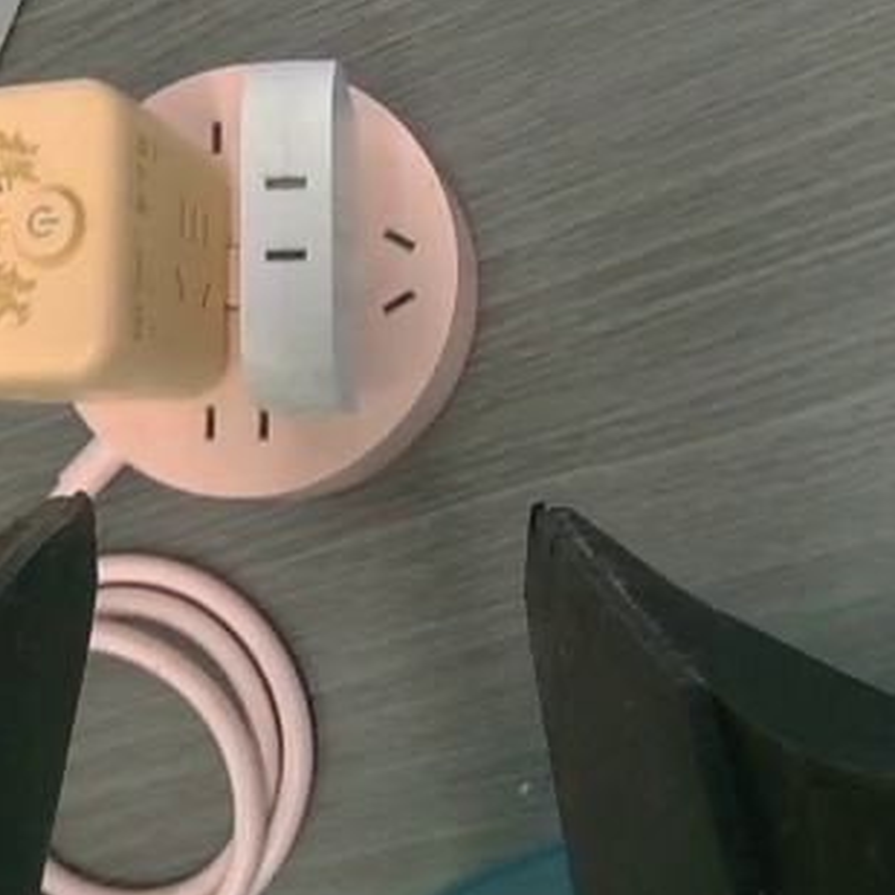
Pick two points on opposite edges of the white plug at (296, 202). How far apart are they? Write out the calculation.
Real span ≈ 6.3 cm
Endpoints: (288, 61), (309, 411)
Apparent span = √((309 - 288)² + (411 - 61)²) = 351 px
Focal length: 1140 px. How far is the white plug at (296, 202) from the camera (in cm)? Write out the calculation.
Distance = focal length · real span / apparent span = 1140 · 6.3 / 351 = 20.5 cm
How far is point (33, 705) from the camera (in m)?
0.120
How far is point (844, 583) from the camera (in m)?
0.246
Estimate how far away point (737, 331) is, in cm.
25.7
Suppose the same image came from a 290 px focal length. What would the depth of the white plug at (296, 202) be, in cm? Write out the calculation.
Distance = focal length · real span / apparent span = 290 · 6.3 / 351 = 5.2 cm
